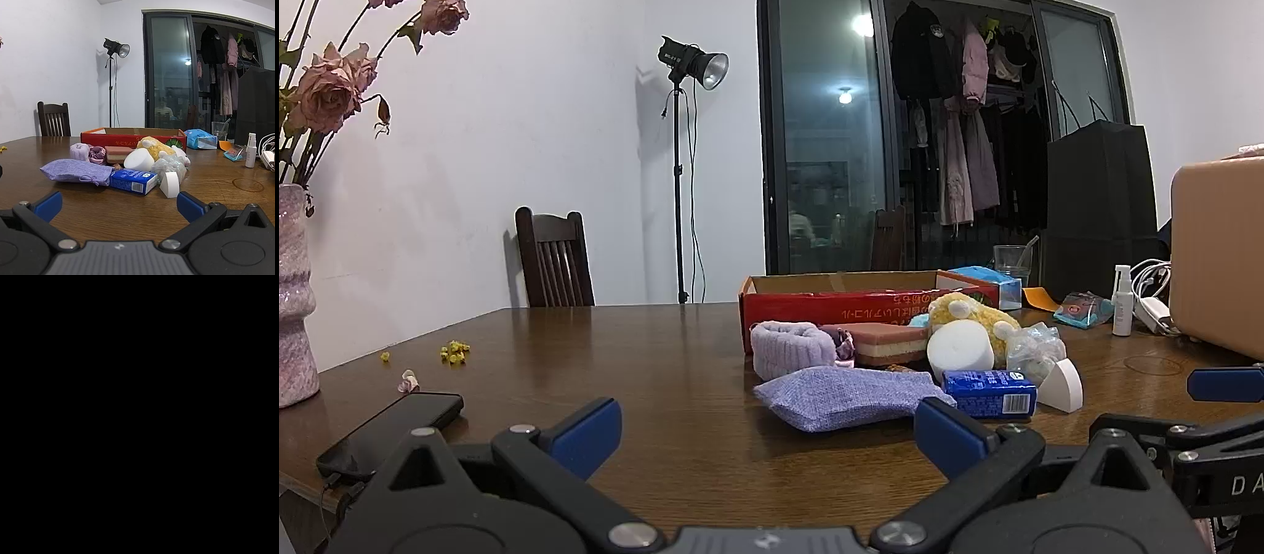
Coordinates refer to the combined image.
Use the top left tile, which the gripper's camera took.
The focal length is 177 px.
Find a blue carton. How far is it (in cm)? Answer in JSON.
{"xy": [134, 181], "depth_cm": 28.7}
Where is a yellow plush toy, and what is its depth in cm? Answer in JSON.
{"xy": [155, 146], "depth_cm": 38.3}
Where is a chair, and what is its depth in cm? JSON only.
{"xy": [54, 120], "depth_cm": 125.2}
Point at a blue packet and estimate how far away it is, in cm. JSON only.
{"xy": [200, 139], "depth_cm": 60.9}
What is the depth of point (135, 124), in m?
2.119
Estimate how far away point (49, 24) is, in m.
1.040
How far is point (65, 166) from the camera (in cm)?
32.1
